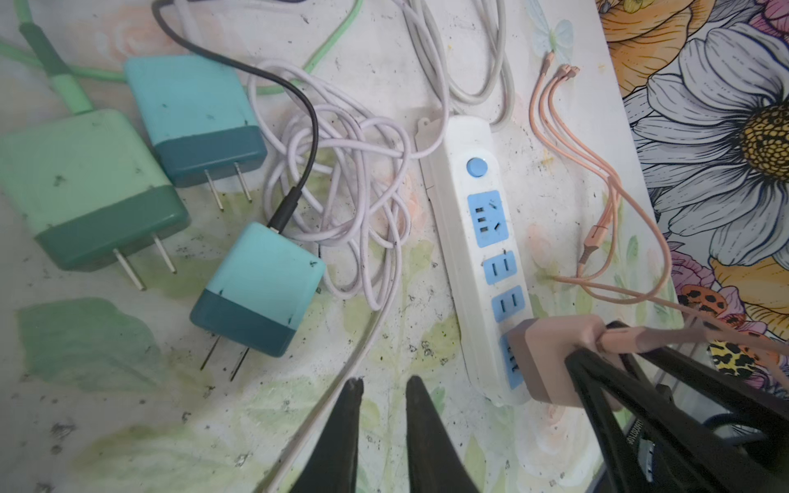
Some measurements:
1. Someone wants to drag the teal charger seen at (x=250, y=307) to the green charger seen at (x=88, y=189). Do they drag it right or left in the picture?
Left.
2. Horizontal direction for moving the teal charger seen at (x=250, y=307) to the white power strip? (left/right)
Right.
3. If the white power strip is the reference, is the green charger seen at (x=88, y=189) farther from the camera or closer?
Closer.
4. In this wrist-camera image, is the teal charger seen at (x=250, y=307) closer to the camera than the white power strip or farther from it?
Closer.
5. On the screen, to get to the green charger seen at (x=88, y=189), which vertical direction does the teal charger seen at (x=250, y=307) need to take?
Up.
